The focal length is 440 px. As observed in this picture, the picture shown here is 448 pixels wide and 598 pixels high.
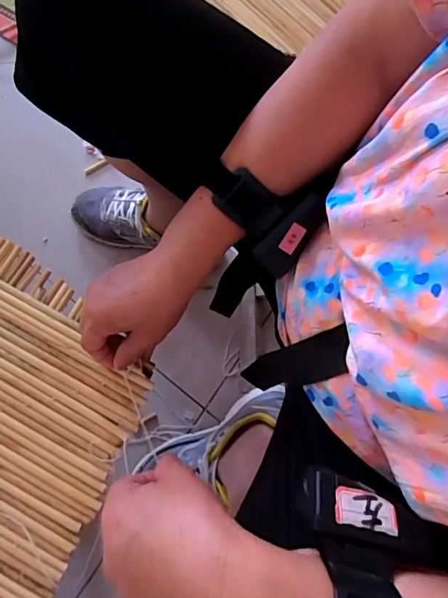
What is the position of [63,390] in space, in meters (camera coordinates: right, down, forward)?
(-0.150, 0.081, 0.414)

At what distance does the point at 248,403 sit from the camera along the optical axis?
2.014 ft

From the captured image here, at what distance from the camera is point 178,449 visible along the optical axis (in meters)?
0.619

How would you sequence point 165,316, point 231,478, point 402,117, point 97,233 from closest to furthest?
point 402,117
point 165,316
point 231,478
point 97,233

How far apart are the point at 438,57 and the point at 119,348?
0.314 metres

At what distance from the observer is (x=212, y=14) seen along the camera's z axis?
0.346m

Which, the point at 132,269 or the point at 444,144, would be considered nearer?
the point at 444,144

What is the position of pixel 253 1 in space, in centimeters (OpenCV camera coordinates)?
(5.4, -53.0, 71.4)

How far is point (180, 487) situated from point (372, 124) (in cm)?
28.5

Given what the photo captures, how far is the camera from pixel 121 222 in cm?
64.9

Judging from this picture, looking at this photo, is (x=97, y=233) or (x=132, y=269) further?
(x=97, y=233)

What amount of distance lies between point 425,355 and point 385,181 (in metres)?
0.100

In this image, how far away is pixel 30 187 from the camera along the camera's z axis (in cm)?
70.4

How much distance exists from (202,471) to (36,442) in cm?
22.3

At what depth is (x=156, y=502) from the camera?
0.305m

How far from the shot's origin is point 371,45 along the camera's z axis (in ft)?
0.944

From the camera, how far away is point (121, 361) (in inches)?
15.61

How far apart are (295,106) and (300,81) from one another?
0.063 feet

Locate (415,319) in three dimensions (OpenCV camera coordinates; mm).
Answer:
(98, 8, 244)

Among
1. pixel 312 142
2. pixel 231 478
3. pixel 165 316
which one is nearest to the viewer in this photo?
pixel 312 142

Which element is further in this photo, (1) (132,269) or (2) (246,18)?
(2) (246,18)

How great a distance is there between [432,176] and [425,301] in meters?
0.064

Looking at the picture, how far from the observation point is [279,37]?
0.704 m
